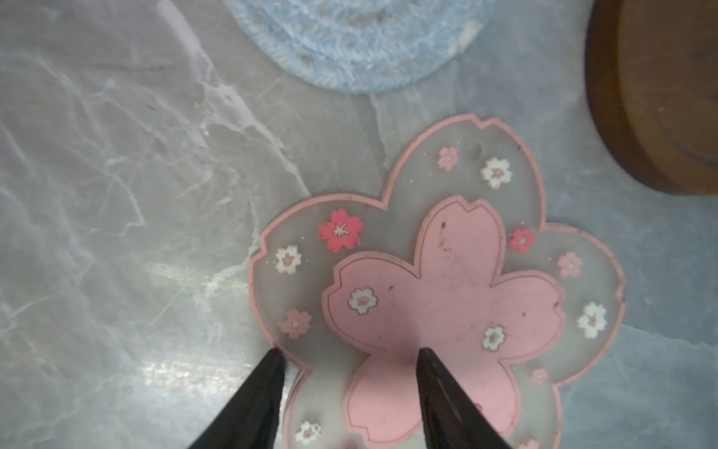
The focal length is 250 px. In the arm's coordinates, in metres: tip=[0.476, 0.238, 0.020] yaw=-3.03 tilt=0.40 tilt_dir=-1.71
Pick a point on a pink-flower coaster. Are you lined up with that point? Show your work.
Pink-flower coaster: at (446, 296)
Where the gripper would land: (351, 354)
Offset right in the picture ≈ 0.039 m
Offset up in the picture ≈ 0.022 m
Picture right, in the arm's axes = (cos(yaw), sin(yaw)) = (cos(-3.03), sin(-3.03)) = (-0.994, -0.111)
Picture up, in the arm's axes = (-sin(yaw), cos(yaw)) = (0.111, -0.994)
Move = offset right · picture right + offset up · picture up = 0.039 · (-0.994, -0.111) + 0.022 · (0.111, -0.994) = (-0.036, -0.026) m
Goal = tip + move = (0.476, 0.238) + (-0.036, -0.026) = (0.440, 0.212) m
Length of the move = √((-0.036)² + (-0.026)²) = 0.044 m
Lined up (within 0.02 m)? 0.044 ≥ 0.02, so no
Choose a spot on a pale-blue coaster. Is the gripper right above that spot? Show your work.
Pale-blue coaster: at (357, 43)
Where the gripper would land: (351, 354)
Offset right in the picture ≈ 0.000 m
Offset up in the picture ≈ 0.107 m
Picture right, in the arm's axes = (cos(yaw), sin(yaw)) = (cos(-3.03), sin(-3.03)) = (-0.994, -0.111)
Picture up, in the arm's axes = (-sin(yaw), cos(yaw)) = (0.111, -0.994)
Move = offset right · picture right + offset up · picture up = 0.000 · (-0.994, -0.111) + 0.107 · (0.111, -0.994) = (0.012, -0.106) m
Goal = tip + move = (0.476, 0.238) + (0.012, -0.106) = (0.488, 0.132) m
Length of the move = √(0.012² + (-0.106)²) = 0.107 m
Lined up (within 0.02 m)? 0.107 ≥ 0.02, so no
